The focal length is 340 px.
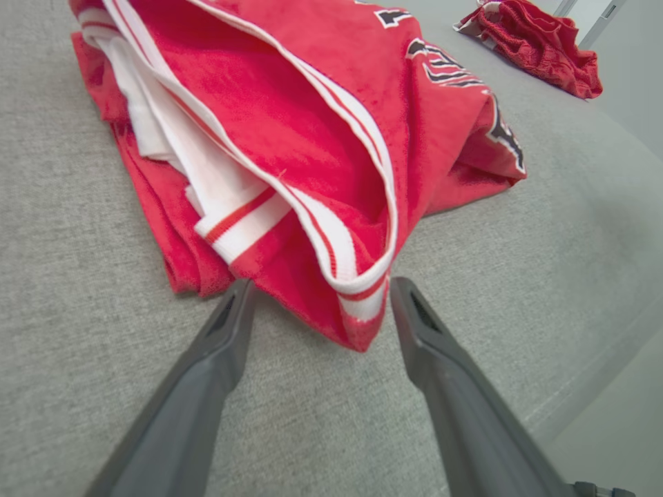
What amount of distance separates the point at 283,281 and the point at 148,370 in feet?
0.156

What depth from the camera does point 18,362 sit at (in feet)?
0.297

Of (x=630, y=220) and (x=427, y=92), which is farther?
(x=630, y=220)

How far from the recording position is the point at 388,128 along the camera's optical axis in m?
0.146

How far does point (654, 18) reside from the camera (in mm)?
835

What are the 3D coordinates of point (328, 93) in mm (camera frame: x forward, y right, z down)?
(130, -1, -60)

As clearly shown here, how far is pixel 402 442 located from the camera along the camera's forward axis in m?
0.118

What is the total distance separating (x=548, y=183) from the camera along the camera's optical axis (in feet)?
0.818

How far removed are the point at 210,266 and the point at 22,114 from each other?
0.107 meters

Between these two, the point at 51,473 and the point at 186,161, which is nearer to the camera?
the point at 51,473

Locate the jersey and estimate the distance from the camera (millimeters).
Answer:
(303, 124), 135 millimeters

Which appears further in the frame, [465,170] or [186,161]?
[465,170]

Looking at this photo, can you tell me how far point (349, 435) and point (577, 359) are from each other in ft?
0.421

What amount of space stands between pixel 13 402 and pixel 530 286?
0.707ft

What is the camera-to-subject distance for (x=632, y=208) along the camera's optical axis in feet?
0.942

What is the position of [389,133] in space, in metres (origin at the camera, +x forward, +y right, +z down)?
(0.144, 0.025, -0.049)

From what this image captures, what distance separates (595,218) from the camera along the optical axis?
0.250 metres

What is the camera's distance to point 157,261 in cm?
11.8
